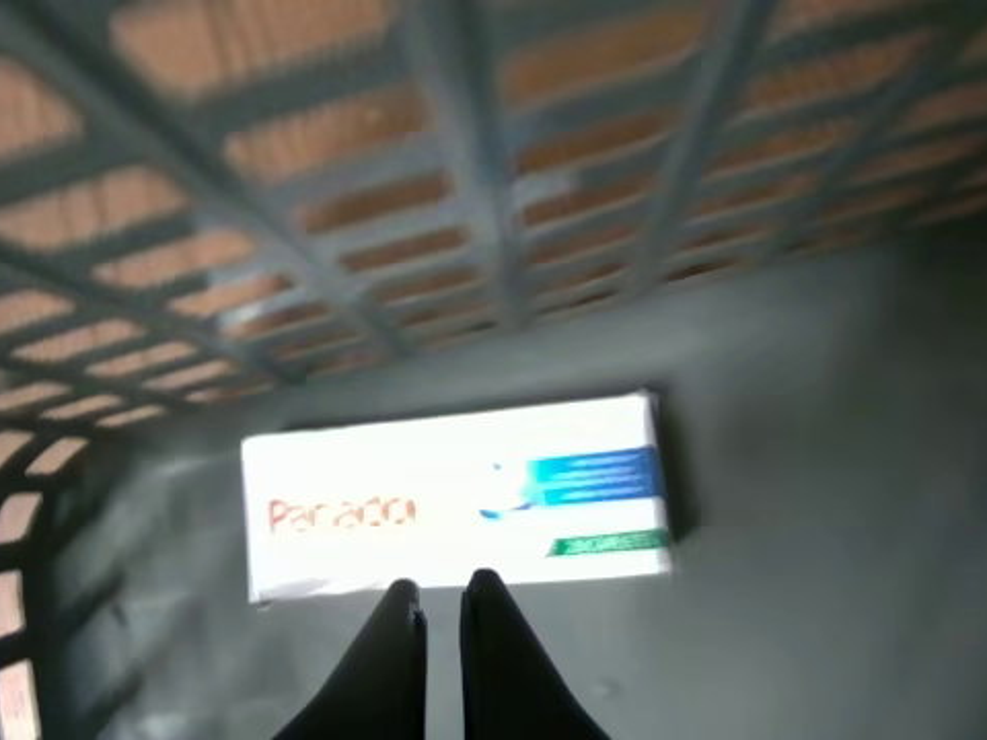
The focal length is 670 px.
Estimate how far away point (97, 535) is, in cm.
23.0
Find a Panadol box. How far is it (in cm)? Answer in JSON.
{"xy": [513, 492], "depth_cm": 19.0}
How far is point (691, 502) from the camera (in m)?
0.20
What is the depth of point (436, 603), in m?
0.21
